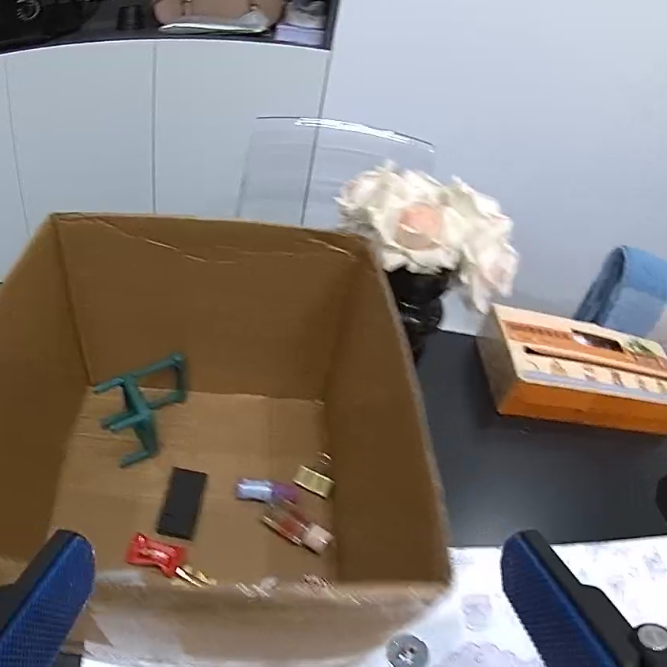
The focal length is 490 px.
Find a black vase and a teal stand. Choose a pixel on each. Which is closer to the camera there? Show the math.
Black vase: at (415, 292), depth ≈ 48.2 cm
Teal stand: at (138, 413), depth ≈ 40.3 cm
Comparison: 40.3 < 48.2
Answer: teal stand
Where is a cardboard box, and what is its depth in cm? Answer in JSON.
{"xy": [547, 367], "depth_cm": 51.9}
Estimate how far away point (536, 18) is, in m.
0.787
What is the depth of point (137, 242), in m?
0.361
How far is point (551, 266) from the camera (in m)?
1.307
